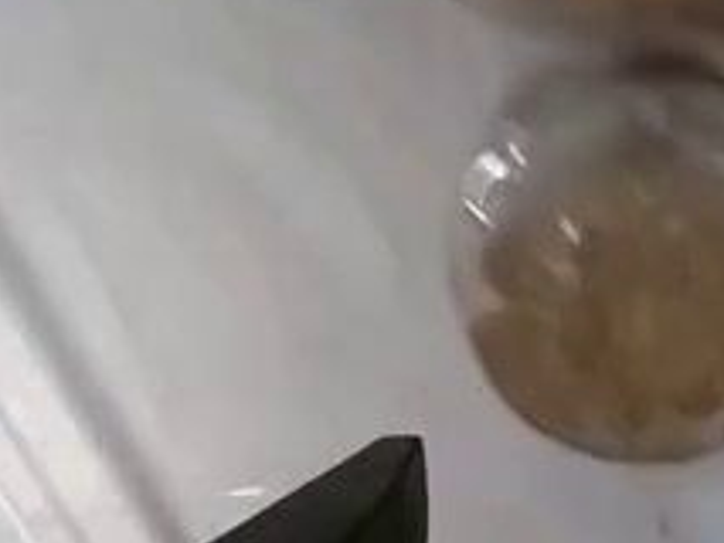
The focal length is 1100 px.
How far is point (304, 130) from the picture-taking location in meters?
0.170

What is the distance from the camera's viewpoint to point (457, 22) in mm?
153

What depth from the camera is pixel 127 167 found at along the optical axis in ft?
0.603

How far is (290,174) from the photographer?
17.4cm

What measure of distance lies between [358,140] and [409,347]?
3.6 cm

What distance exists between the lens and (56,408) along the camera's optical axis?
8.51 inches

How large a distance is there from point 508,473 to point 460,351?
25 millimetres

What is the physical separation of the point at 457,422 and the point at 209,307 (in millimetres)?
45

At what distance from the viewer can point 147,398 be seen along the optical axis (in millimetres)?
207

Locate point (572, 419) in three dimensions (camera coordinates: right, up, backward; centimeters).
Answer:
(2.1, -1.5, -10.7)

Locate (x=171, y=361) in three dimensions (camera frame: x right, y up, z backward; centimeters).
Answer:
(-3.2, -1.6, -20.1)

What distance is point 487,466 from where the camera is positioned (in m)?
0.189

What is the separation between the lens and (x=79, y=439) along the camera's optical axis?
218 mm

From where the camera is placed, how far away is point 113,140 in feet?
0.598

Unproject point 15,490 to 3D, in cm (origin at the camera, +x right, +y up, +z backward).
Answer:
(-6.5, -4.3, -23.1)

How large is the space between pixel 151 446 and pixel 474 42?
0.102 meters

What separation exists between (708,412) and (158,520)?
0.144 metres

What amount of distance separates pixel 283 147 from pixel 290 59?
0.56 inches
